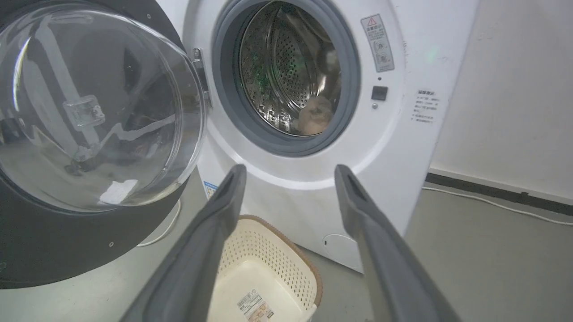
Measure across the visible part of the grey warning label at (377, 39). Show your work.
True size ≈ 8.1 cm
Opposite edges: (370, 16), (387, 70)
Size in pixels = √((387 - 370)² + (70 - 16)²) = 57 px
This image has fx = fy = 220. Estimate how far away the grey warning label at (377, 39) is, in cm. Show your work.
Distance from the camera = focal length × true size / size in pixels = 220 × 8.1 / 57 = 31.3 cm
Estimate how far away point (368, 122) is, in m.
0.384
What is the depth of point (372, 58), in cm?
33.4
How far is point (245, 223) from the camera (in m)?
0.582
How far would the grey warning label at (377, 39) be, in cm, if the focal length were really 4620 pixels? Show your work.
Distance from the camera = focal length × true size / size in pixels = 4620 × 8.1 / 57 = 656.5 cm
